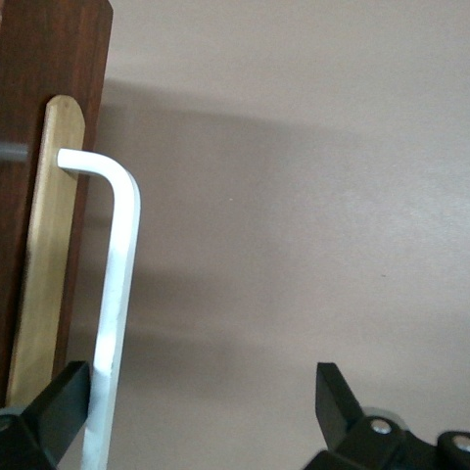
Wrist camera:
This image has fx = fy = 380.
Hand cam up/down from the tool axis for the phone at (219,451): no phone visible
